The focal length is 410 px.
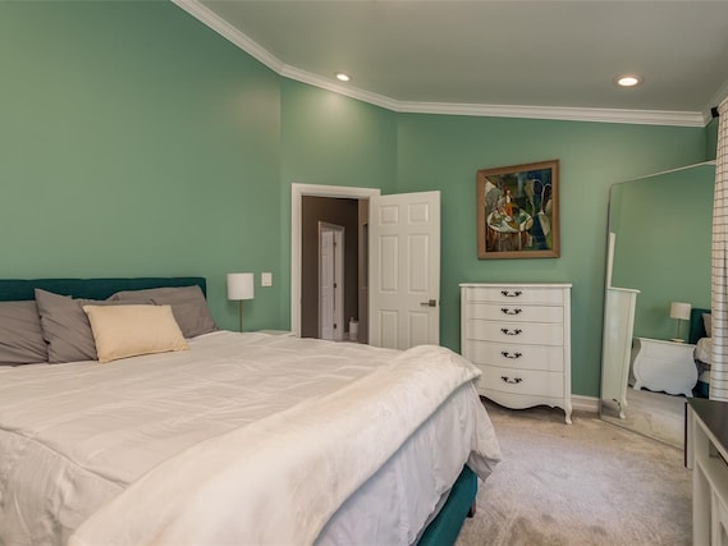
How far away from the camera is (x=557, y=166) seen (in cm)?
362

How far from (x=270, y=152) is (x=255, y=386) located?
2.51m

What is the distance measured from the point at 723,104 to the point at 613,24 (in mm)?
895

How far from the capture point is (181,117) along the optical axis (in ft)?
8.99

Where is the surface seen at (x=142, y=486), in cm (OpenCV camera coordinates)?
(-40, 39, 74)

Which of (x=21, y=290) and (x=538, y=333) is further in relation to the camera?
(x=538, y=333)

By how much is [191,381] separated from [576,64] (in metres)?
3.16

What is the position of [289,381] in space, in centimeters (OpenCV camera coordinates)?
(-27, 40, 150)

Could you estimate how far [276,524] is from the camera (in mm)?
771

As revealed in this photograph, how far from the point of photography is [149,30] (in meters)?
2.55

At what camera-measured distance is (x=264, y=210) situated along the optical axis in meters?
3.41

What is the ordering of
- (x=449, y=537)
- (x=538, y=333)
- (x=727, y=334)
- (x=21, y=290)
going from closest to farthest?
1. (x=449, y=537)
2. (x=21, y=290)
3. (x=727, y=334)
4. (x=538, y=333)

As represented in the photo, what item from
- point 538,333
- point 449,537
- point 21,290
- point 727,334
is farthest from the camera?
point 538,333

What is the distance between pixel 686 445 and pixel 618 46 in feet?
7.75

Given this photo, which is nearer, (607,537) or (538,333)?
(607,537)

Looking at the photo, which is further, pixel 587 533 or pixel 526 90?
pixel 526 90

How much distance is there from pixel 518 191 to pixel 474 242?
2.03ft

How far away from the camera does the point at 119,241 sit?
240 cm

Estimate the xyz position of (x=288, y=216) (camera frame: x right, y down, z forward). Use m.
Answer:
(-0.67, -0.50, 3.60)

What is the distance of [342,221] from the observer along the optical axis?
7136 mm

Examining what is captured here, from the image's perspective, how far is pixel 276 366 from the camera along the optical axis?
1.74 m

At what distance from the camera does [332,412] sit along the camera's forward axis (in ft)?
3.50

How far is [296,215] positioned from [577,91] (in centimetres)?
254
